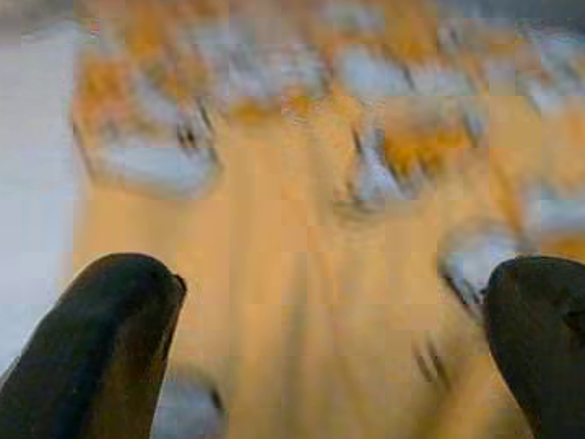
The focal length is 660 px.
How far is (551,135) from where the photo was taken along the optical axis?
25.14 inches

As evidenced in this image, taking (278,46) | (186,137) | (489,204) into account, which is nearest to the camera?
(489,204)

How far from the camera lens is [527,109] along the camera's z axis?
70.9cm

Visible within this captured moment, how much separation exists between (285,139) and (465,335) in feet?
0.96

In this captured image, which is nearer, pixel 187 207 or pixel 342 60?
pixel 187 207

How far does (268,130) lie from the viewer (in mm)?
693

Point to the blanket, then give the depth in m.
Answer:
(411,322), 0.458 m

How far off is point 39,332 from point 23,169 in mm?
645

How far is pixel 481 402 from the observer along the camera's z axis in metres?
0.44

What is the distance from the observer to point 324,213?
52.8cm

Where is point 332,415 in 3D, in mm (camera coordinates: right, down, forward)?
(26, 130, 439)

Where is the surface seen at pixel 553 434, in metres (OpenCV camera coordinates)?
(0.034, 0.028, 0.087)

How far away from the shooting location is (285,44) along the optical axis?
3.391ft

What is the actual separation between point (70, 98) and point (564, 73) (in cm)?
63.0

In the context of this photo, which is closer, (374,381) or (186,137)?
(374,381)

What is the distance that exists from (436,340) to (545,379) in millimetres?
378

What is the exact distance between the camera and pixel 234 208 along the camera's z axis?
55.0 centimetres

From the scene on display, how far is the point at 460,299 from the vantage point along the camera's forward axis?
468 mm
